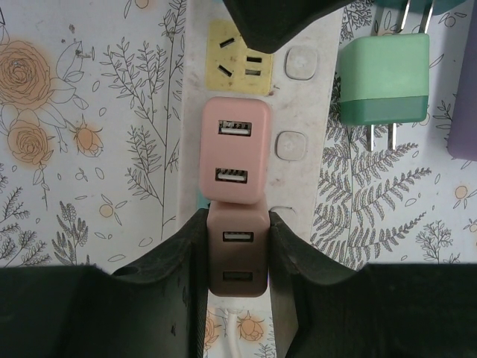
Input: From the camera's view, the dusty-pink two-port USB plug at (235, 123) is not on which side of the purple power strip at (463, 139): left or right?
Output: right
Input: Seen from the camera, does reaching the purple power strip at (463, 139) from its left put the hand between the dusty-pink two-port USB plug and the purple power strip at (463, 139)?
Output: yes
